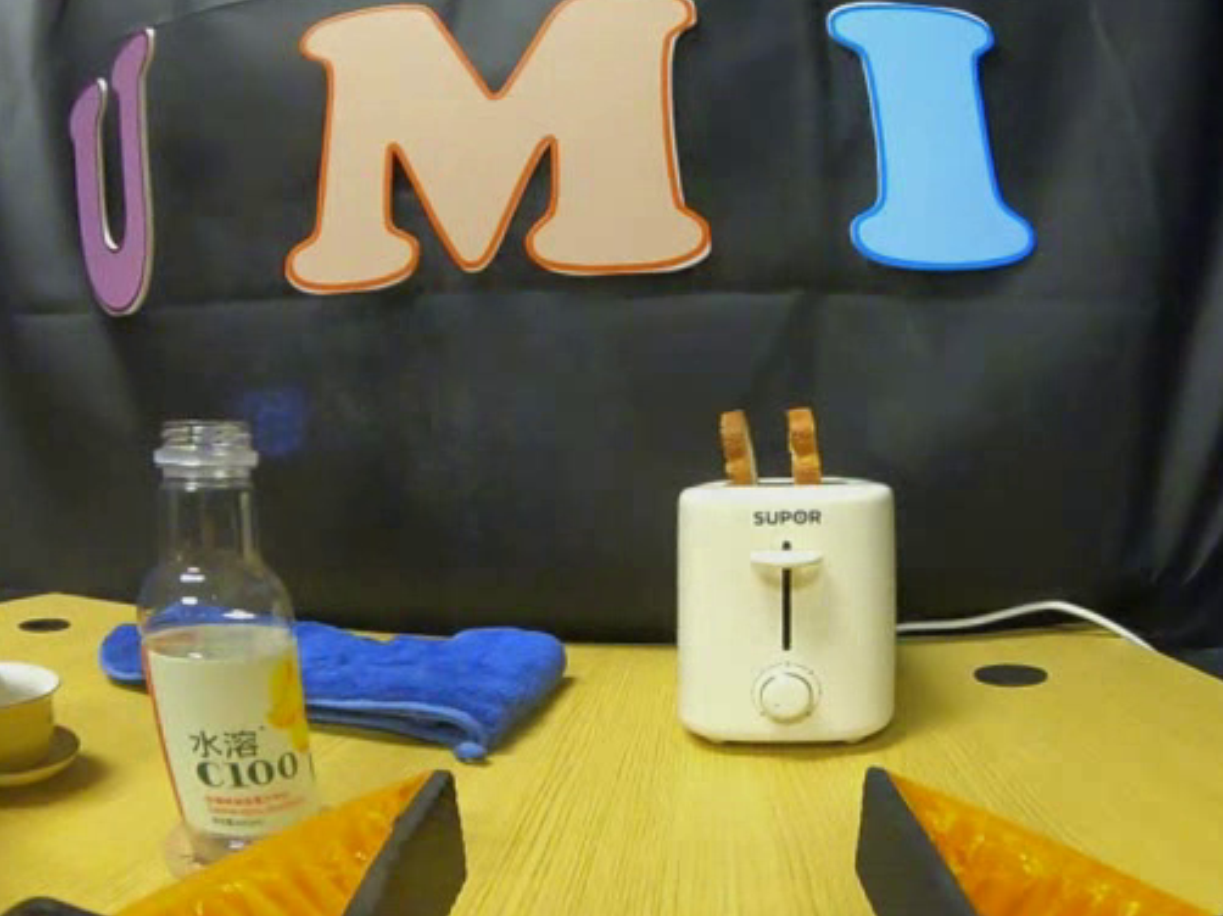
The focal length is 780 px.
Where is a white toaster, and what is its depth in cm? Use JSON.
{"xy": [785, 561], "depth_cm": 39.9}
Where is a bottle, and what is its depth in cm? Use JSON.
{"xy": [222, 678], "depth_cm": 23.1}
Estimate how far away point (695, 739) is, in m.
0.435
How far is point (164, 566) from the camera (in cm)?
24.1
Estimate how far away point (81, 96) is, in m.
0.617
